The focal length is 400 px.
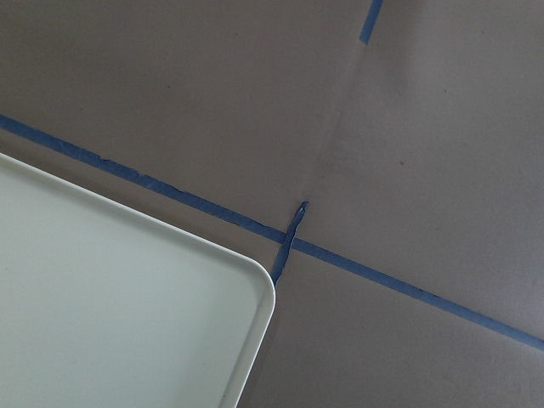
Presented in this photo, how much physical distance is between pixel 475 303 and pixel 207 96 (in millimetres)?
319

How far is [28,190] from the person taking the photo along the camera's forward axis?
0.976 ft

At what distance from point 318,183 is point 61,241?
0.215m

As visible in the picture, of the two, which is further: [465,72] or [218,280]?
[465,72]

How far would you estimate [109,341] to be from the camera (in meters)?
0.301

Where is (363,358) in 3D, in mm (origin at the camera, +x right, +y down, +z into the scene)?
(81, 135, 351)

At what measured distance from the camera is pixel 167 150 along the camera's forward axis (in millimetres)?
328

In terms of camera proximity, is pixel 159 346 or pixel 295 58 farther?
pixel 295 58

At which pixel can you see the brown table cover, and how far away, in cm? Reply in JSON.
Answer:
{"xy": [409, 127], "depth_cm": 38.7}

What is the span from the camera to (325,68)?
37.1 cm

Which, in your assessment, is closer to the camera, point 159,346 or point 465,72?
point 159,346

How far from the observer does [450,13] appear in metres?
0.413

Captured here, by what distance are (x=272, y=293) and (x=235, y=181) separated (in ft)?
0.327

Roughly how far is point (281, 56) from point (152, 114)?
5.05 inches

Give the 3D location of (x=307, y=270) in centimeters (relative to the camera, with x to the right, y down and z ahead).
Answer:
(3.0, 5.7, 34.7)

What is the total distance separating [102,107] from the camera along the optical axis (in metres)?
0.319

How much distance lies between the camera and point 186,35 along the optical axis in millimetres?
342

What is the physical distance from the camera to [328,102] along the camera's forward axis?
368 mm
